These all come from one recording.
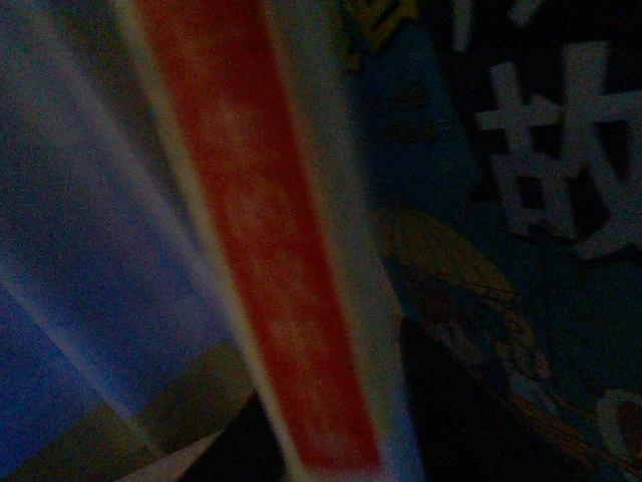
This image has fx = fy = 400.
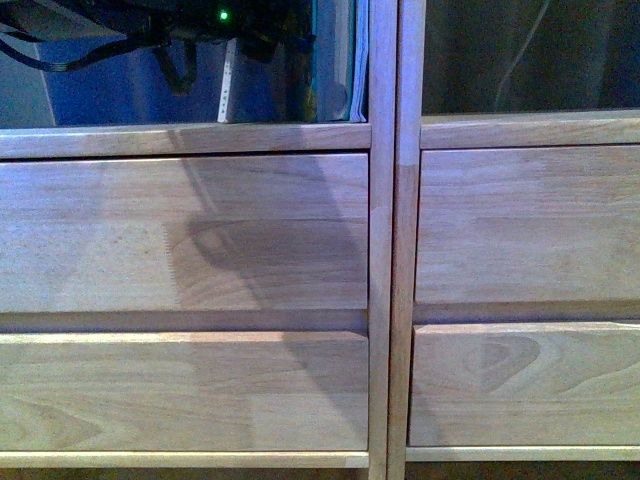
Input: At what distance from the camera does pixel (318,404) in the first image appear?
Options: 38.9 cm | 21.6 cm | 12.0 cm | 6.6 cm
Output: 6.6 cm
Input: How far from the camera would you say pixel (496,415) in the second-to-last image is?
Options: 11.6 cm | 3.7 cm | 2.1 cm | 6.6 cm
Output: 6.6 cm
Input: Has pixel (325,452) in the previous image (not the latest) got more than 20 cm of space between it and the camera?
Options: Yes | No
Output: No
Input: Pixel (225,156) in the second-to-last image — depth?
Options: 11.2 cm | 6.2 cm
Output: 6.2 cm
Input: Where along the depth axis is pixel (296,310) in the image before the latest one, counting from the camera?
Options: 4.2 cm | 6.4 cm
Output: 6.4 cm
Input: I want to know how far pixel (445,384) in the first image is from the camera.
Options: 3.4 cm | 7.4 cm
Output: 7.4 cm
